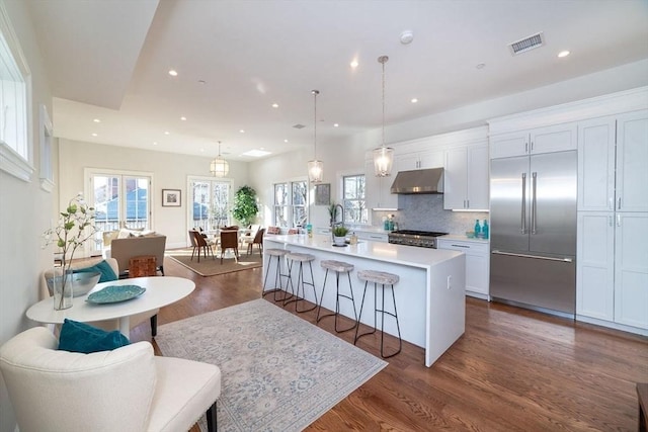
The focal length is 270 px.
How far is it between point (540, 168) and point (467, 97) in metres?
1.54

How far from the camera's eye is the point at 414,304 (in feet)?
9.32

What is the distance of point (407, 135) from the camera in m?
5.51

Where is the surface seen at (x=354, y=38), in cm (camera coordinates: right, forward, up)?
(31, 274, 180)

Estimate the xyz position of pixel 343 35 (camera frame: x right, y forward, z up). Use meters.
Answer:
(0.20, 2.70, 1.80)

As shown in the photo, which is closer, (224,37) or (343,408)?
(343,408)

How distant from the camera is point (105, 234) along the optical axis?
21.2ft

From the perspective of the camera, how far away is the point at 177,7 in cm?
233

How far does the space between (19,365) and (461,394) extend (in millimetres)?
2565

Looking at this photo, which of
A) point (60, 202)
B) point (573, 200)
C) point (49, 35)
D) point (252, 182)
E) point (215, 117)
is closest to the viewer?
point (49, 35)

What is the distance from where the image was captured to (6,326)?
142 cm

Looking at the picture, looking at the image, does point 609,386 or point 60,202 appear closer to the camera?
point 609,386

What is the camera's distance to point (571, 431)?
1.74m

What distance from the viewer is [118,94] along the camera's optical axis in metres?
3.45

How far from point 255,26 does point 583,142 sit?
13.2 ft

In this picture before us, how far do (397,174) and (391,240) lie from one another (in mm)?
1316

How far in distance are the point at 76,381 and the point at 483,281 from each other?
15.1 feet

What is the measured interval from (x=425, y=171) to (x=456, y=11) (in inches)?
108

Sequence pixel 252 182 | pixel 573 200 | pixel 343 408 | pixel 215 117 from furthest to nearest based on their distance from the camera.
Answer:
pixel 252 182 → pixel 215 117 → pixel 573 200 → pixel 343 408

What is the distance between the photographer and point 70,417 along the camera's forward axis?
3.29 ft

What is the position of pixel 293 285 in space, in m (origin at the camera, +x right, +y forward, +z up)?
(-0.50, 4.32, -1.12)

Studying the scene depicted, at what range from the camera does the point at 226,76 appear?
3.56 m

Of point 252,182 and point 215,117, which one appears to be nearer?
point 215,117
